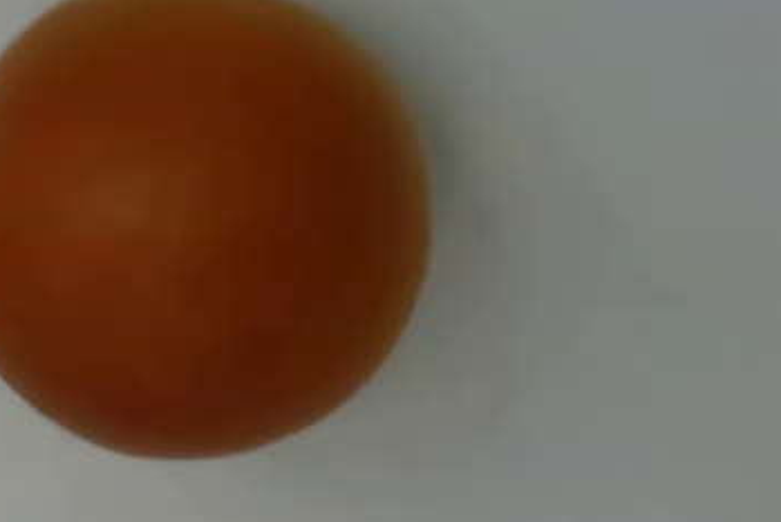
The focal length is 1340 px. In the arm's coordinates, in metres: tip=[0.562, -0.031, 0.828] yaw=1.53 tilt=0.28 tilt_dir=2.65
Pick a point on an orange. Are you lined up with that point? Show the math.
Orange: at (189, 182)
Spot straight below the gripper: (355, 322)
Gap right in the image: about -0.019 m
Gap up in the image: about 0.019 m
Image right, in the arm's axes = (cos(yaw), sin(yaw)) = (cos(1.53), sin(1.53)) = (0.041, 0.999)
Image up, in the arm's axes = (-sin(yaw), cos(yaw)) = (-0.999, 0.041)
Move = gap right * image right + gap up * image up = -0.019 * (0.041, 0.999) + 0.019 * (-0.999, 0.041) = (-0.020, -0.018) m
Goal = tip + move = (0.562, -0.031) + (-0.020, -0.018) = (0.542, -0.049) m
Length of the move = sqrt((-0.020)^2 + (-0.018)^2) = 0.027 m
Lined up (within 0.02 m)? 0.027 >= 0.02, so no
